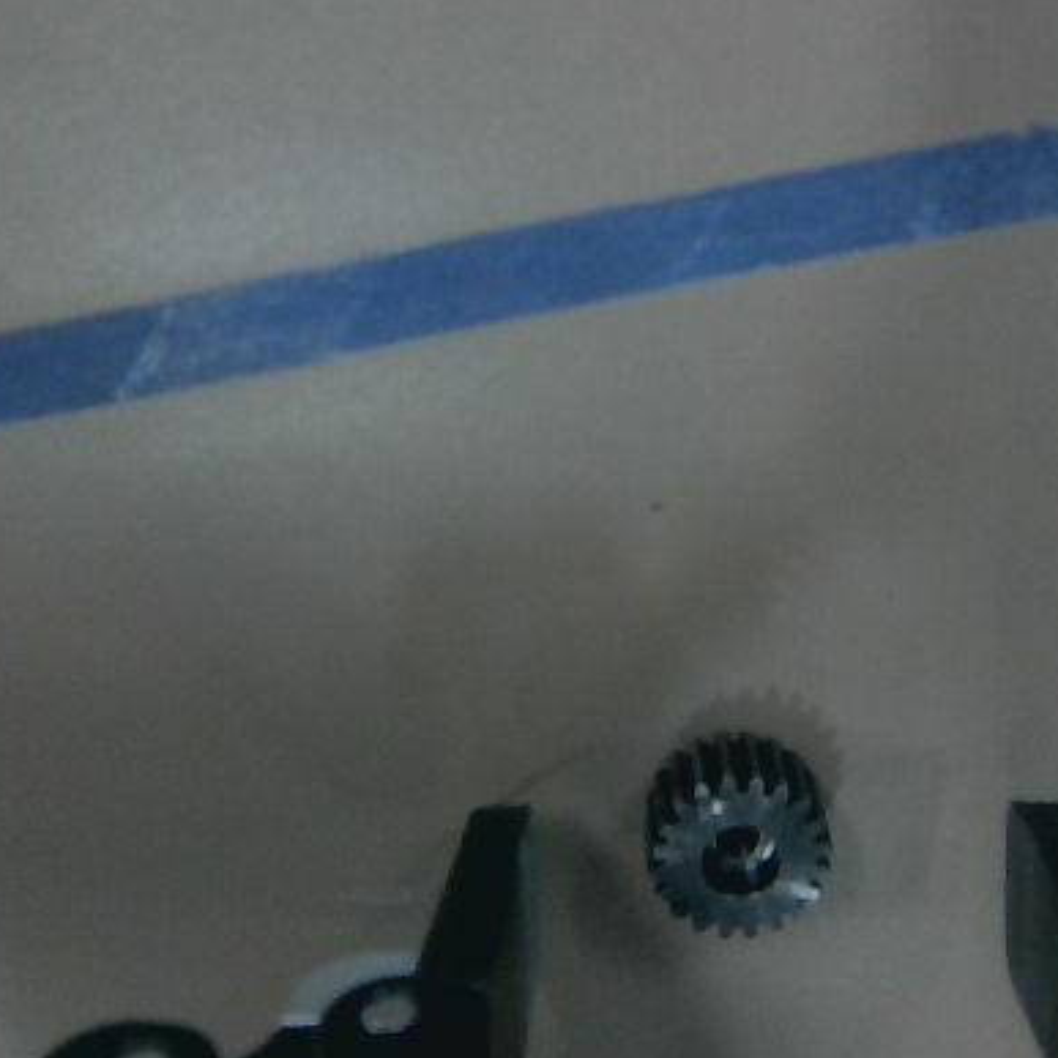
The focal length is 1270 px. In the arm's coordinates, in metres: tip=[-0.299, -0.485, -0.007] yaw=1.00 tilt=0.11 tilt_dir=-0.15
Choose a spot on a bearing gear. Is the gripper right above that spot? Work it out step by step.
Bearing gear: at (736, 813)
Going straight down, the gripper lands at: (767, 869)
Offset right in the picture ~ -0.004 m
Offset up in the picture ~ 0.012 m
Picture right, in the arm's axes = (cos(yaw), sin(yaw)) = (cos(1.00), sin(1.00)) = (0.540, 0.841)
Picture up, in the arm's axes = (-sin(yaw), cos(yaw)) = (-0.841, 0.540)
Move = offset right * picture right + offset up * picture up = -0.004 * (0.540, 0.841) + 0.012 * (-0.841, 0.540) = (-0.012, 0.003) m
Goal = tip + move = (-0.299, -0.485) + (-0.012, 0.003) = (-0.311, -0.482) m
Distance to move = sqrt((-0.012)**2 + 0.003**2) = 0.012 m
Lined up (within 0.02 m)? 0.012 < 0.02, so yes
